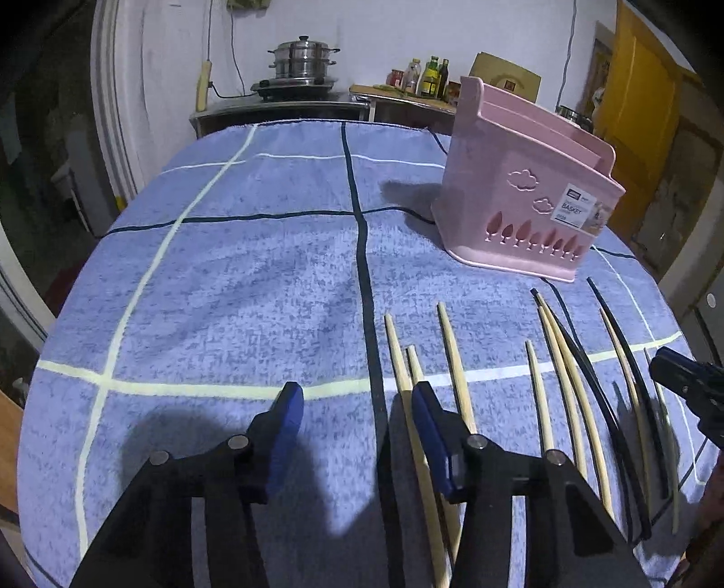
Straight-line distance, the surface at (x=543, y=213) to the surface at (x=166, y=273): 0.280 meters.
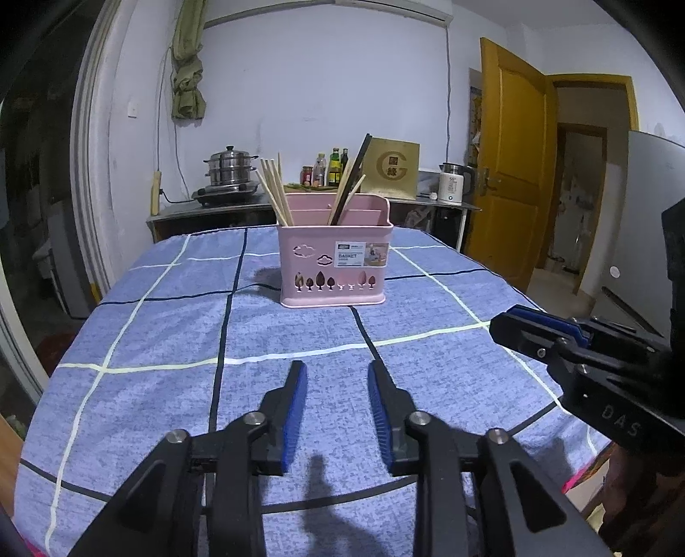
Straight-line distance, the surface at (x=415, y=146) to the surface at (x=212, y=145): 1.242 meters.
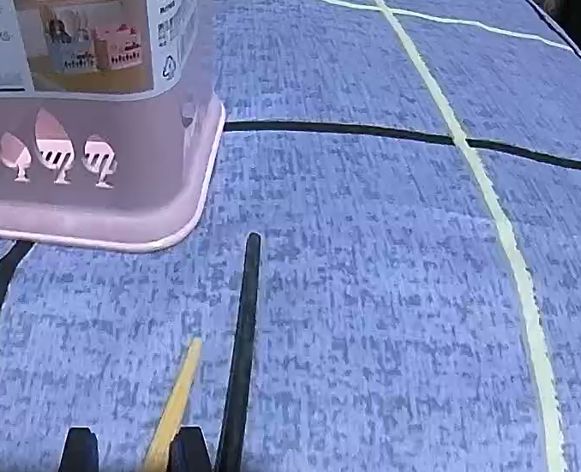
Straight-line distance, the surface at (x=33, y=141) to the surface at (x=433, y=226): 0.133 meters.
